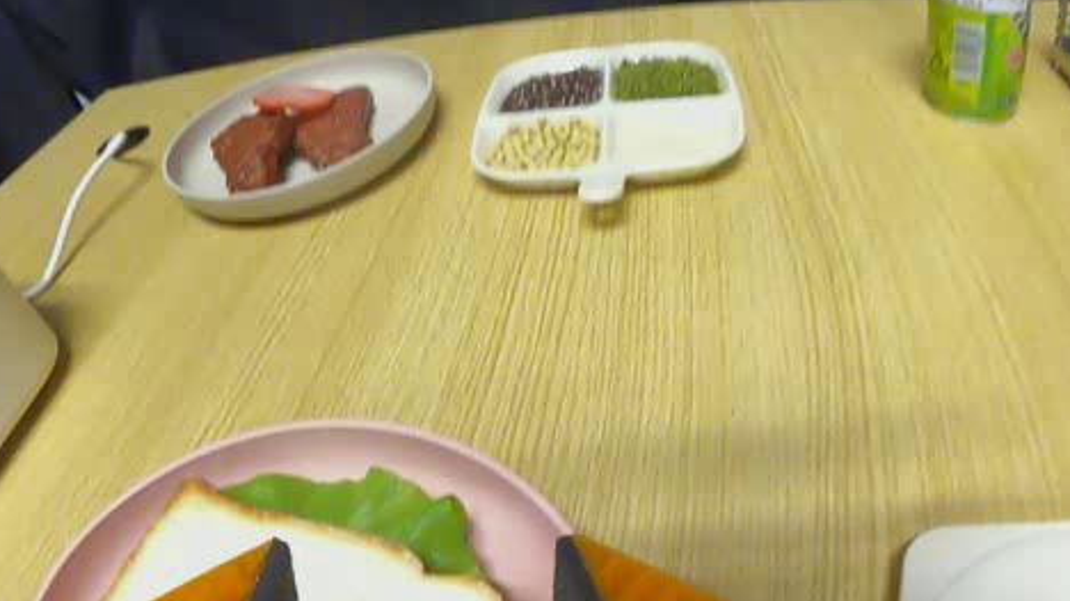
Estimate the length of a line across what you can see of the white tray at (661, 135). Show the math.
Real size ≈ 16.0 cm
Edges: (472, 137), (741, 111)
Apparent size = √((741 - 472)² + (137 - 111)²) = 270 px
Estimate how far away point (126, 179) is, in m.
0.569
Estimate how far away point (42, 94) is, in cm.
97.7
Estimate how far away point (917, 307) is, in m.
0.263
